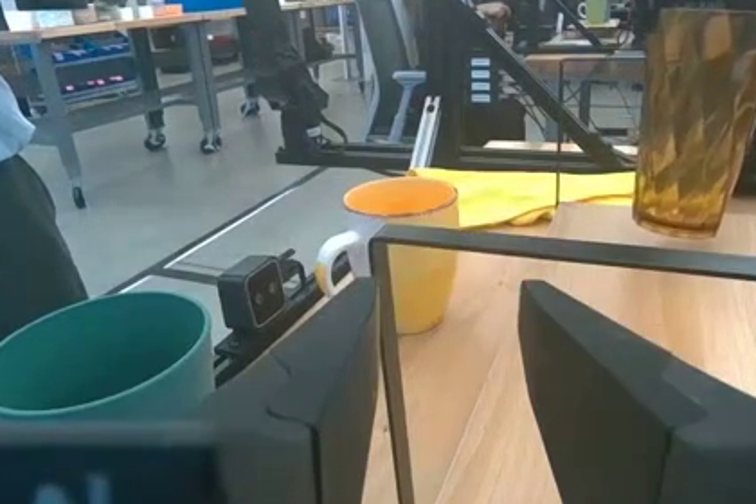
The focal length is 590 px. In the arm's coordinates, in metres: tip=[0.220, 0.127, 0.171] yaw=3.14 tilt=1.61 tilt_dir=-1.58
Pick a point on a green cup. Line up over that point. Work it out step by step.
Green cup: at (110, 360)
Going straight down, the gripper lands: below the image
Error right in the image ≈ -0.154 m
Error up in the image ≈ 0.140 m
Image right, in the arm's axes = (cos(yaw), sin(yaw)) = (cos(3.14), sin(3.14)) = (-1.000, 0.002)
Image up, in the arm's axes = (-sin(yaw), cos(yaw)) = (-0.002, -1.000)
Move = error right × image right + error up × image up = -0.154 × (-1.000, 0.002) + 0.140 × (-0.002, -1.000) = (0.154, -0.140) m
Target = tip + move = (0.220, 0.127) + (0.154, -0.140) = (0.374, -0.013) m
Length of the move = √(0.154² + (-0.140)²) = 0.208 m
Lined up to begin with (within 0.02 m)? 0.208 ≥ 0.02, so no
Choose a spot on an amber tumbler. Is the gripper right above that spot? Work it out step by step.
Amber tumbler: at (711, 47)
Going straight down, the gripper lands: below the image
Error right in the image ≈ 0.213 m
Error up in the image ≈ 0.337 m
Image right, in the arm's axes = (cos(yaw), sin(yaw)) = (cos(3.14), sin(3.14)) = (-1.000, 0.002)
Image up, in the arm's axes = (-sin(yaw), cos(yaw)) = (-0.002, -1.000)
Move = error right × image right + error up × image up = 0.213 × (-1.000, 0.002) + 0.337 × (-0.002, -1.000) = (-0.214, -0.337) m
Target = tip + move = (0.220, 0.127) + (-0.214, -0.337) = (0.006, -0.210) m
Length of the move = √((-0.214)² + (-0.337)²) = 0.399 m
Lined up (within 0.02 m)? 0.399 ≥ 0.02, so no
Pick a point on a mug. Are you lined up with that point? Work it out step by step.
Mug: at (404, 200)
Going straight down, the gripper lands: below the image
Error right in the image ≈ -0.016 m
Error up in the image ≈ 0.348 m
Image right, in the arm's axes = (cos(yaw), sin(yaw)) = (cos(3.14), sin(3.14)) = (-1.000, 0.002)
Image up, in the arm's axes = (-sin(yaw), cos(yaw)) = (-0.002, -1.000)
Move = error right × image right + error up × image up = -0.016 × (-1.000, 0.002) + 0.348 × (-0.002, -1.000) = (0.015, -0.348) m
Target = tip + move = (0.220, 0.127) + (0.015, -0.348) = (0.235, -0.221) m
Length of the move = √(0.015² + (-0.348)²) = 0.348 m
Lined up (within 0.02 m)? 0.348 ≥ 0.02, so no
